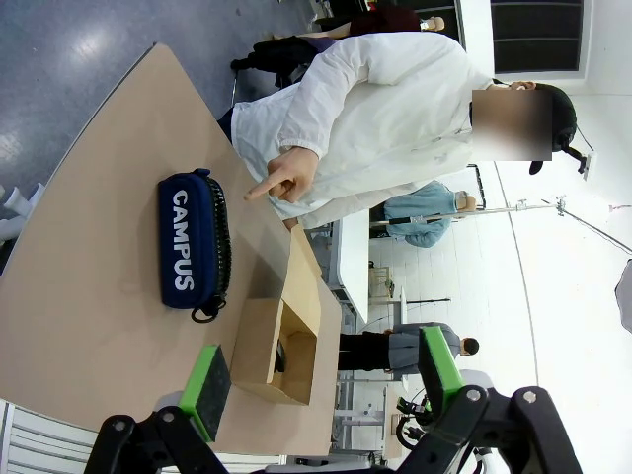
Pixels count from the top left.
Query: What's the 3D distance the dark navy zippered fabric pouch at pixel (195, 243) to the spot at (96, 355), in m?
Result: 0.210 m
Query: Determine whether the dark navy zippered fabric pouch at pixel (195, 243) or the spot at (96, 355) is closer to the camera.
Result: the spot at (96, 355)
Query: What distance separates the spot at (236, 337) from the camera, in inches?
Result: 27.5 in
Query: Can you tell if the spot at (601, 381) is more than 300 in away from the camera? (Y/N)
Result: N
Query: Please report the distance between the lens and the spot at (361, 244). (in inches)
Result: 75.5 in
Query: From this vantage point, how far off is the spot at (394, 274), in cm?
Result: 469.5 cm
